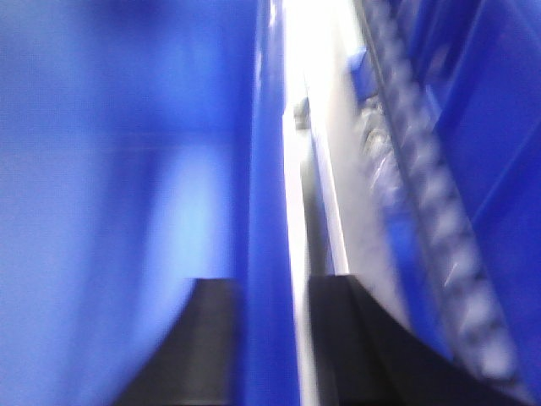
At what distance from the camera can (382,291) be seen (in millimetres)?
296

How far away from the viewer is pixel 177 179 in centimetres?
34.6

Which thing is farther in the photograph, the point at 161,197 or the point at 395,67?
the point at 395,67

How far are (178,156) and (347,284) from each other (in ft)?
0.902

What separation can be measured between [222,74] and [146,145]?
0.314 feet

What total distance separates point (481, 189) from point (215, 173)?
207 mm

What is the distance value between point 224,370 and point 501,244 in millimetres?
276

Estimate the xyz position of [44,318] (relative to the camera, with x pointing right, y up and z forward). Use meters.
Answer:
(-0.151, -0.086, 0.281)

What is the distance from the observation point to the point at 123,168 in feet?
1.148

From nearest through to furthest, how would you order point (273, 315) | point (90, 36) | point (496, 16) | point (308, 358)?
point (308, 358) < point (273, 315) < point (496, 16) < point (90, 36)

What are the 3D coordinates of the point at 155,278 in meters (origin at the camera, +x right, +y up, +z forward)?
(-0.082, -0.064, 0.299)

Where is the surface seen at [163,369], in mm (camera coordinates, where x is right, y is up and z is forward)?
(-19, -32, 75)

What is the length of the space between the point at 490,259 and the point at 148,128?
287 mm

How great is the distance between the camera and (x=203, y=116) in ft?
1.158

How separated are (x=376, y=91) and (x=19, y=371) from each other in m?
0.381

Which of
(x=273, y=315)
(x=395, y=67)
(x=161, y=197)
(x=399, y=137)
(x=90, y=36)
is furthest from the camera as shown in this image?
(x=395, y=67)

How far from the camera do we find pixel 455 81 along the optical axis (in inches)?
13.22

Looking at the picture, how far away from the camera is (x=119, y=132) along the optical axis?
0.360 meters

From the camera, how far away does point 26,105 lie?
32.3cm

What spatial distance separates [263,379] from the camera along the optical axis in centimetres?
13.0

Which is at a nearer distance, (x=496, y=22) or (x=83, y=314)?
(x=496, y=22)

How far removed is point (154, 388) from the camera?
0.227 ft

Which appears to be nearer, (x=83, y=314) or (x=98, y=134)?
(x=83, y=314)
